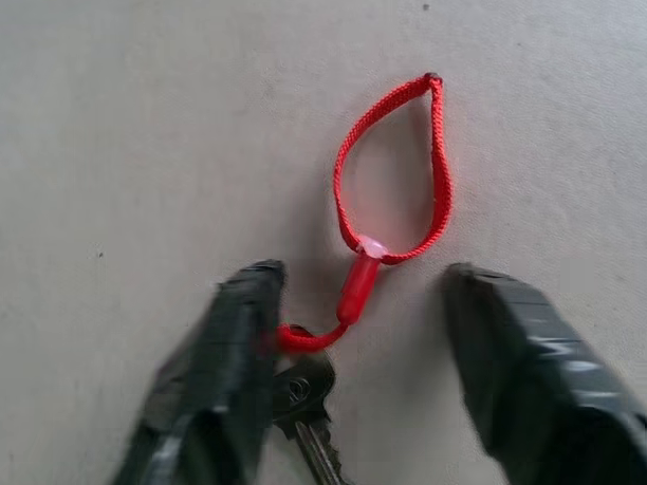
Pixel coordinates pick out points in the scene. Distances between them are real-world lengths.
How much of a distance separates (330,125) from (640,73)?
3.18 inches

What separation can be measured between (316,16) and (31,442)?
5.56 inches

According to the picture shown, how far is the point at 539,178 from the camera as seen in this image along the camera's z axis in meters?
0.10

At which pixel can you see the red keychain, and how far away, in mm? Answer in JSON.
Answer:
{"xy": [357, 287], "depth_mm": 97}

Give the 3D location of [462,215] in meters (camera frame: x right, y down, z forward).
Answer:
(0.035, -0.007, 0.104)

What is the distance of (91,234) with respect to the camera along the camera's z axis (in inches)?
4.71

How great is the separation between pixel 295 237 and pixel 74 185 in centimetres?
7.1

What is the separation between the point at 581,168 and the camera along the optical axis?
10.3cm

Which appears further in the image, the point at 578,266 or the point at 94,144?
the point at 94,144

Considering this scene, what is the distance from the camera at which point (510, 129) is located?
0.11m

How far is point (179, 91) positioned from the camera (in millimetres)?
125

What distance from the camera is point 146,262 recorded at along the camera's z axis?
4.58 inches

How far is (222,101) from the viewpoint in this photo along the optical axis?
12.2cm

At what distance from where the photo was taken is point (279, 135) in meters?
0.12

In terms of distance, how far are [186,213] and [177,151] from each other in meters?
0.02

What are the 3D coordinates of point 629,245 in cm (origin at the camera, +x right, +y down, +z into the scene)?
(7.2, 0.1, 9.8)
